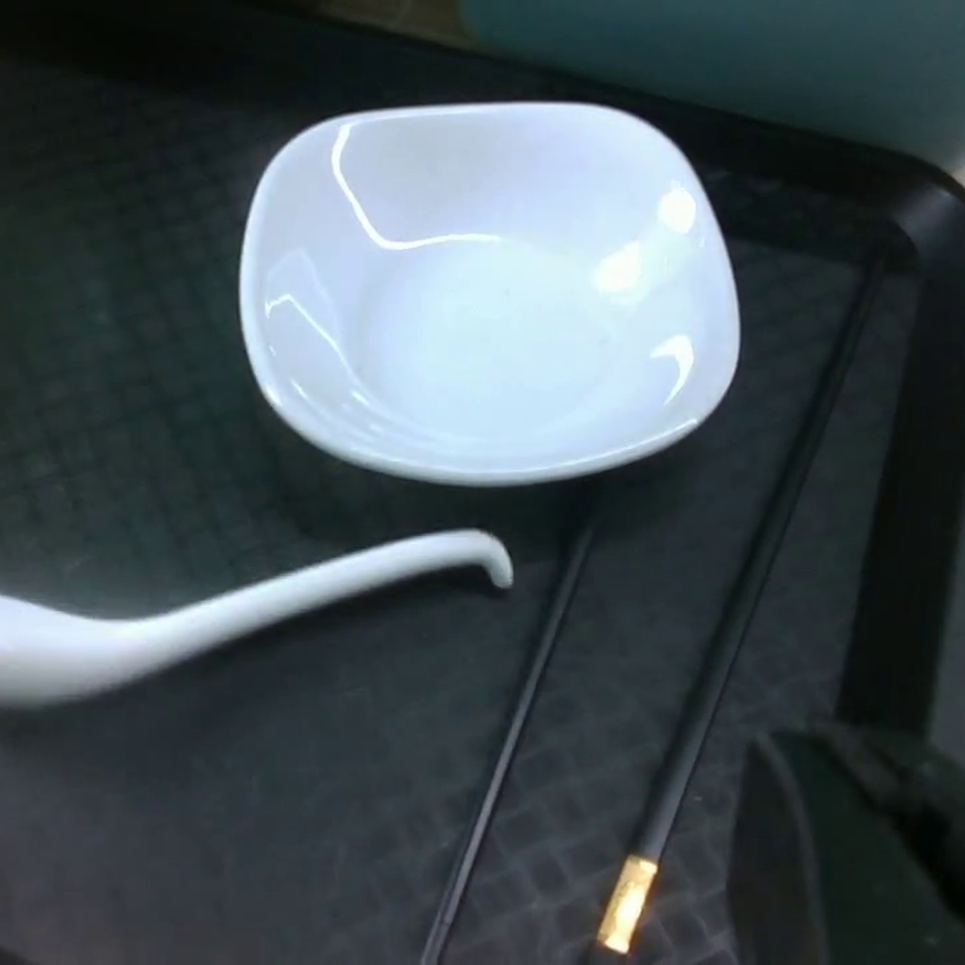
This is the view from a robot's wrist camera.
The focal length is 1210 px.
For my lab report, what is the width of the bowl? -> 5.1 inches wide.
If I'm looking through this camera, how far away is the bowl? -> The depth is 13.9 inches.
